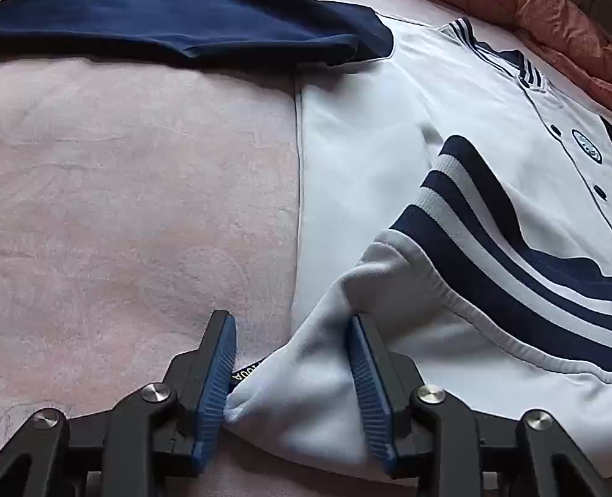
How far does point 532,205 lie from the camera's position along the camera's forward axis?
20.5cm

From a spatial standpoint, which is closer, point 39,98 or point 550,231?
point 39,98

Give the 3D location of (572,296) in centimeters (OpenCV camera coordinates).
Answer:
(13.8, 2.7, 15.8)

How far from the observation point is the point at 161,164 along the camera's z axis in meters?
0.154

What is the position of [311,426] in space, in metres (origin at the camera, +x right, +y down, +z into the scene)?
(0.002, 0.048, 0.094)

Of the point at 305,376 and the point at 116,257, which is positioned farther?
the point at 116,257

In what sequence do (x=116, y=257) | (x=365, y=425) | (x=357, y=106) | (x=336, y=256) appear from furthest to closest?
(x=357, y=106) > (x=336, y=256) > (x=116, y=257) > (x=365, y=425)

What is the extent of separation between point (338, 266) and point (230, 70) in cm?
16.6

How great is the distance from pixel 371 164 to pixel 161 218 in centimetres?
10.8

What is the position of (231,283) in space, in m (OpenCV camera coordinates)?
(-0.026, 0.012, 0.128)

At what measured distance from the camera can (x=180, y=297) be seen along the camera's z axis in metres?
0.118

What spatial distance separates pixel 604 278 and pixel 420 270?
0.539ft

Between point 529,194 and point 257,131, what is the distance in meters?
0.188

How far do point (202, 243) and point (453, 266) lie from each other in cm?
9.2

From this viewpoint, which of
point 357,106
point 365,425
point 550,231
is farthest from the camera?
point 357,106

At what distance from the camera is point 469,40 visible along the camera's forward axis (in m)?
0.470

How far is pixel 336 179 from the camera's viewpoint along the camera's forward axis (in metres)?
0.175

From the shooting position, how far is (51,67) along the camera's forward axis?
0.181 m

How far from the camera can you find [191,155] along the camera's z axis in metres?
0.163

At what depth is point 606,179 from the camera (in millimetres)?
331

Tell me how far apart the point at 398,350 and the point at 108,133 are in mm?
158

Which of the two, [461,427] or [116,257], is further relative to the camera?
[116,257]

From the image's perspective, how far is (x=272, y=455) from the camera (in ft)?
0.314
